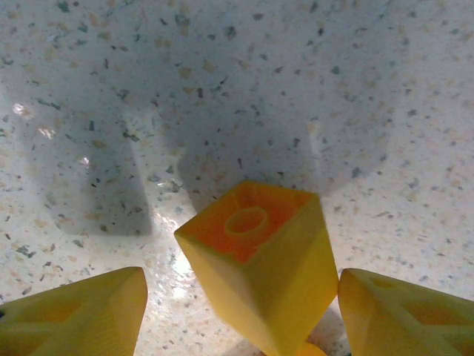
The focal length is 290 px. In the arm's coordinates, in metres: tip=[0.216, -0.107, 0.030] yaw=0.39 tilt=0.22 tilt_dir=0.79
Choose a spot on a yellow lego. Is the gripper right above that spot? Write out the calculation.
Yellow lego: at (259, 259)
Where the gripper would land: (240, 283)
Offset right in the image ≈ 0.001 m
Offset up in the image ≈ 0.021 m
Image right, in the arm's axes = (cos(yaw), sin(yaw)) = (cos(0.39), sin(0.39)) = (0.925, 0.380)
Image up, in the arm's axes = (-sin(yaw), cos(yaw)) = (-0.380, 0.925)
Move = offset right × image right + offset up × image up = 0.001 × (0.925, 0.380) + 0.021 × (-0.380, 0.925) = (-0.007, 0.020) m
Target = tip + move = (0.216, -0.107) + (-0.007, 0.020) = (0.209, -0.087) m
Length of the move = √((-0.007)² + 0.020²) = 0.021 m
Lined up (within 0.02 m)? 0.021 ≥ 0.02, so no
